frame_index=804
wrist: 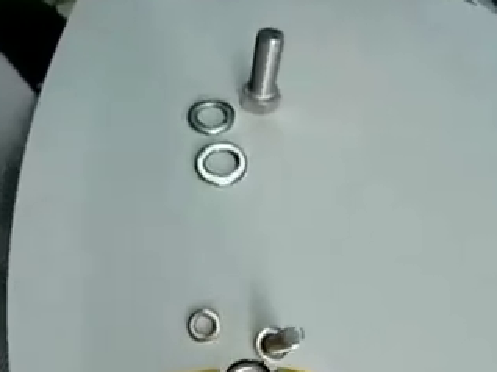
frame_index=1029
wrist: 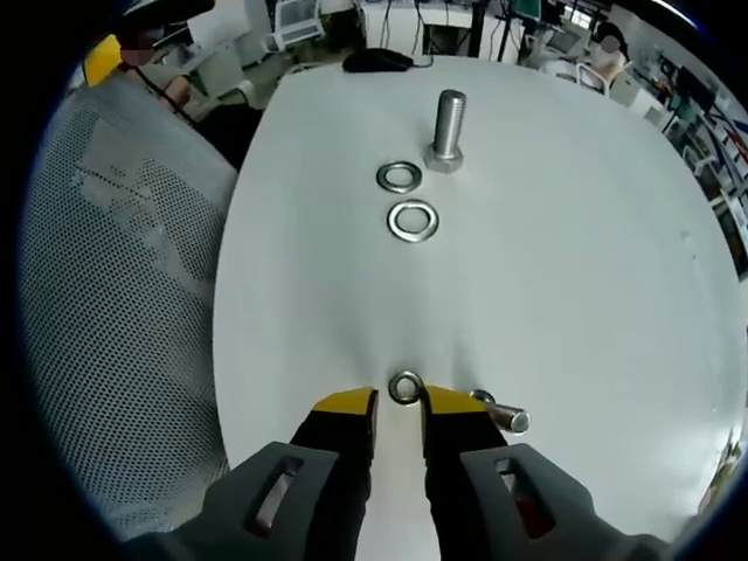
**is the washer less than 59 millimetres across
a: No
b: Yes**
b

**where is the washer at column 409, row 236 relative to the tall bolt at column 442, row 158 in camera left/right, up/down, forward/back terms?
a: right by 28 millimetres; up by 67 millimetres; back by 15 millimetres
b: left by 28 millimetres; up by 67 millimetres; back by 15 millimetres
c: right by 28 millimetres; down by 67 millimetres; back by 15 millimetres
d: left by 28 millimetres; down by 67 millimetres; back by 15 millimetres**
d

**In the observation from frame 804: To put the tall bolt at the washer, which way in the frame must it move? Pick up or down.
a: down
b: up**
a

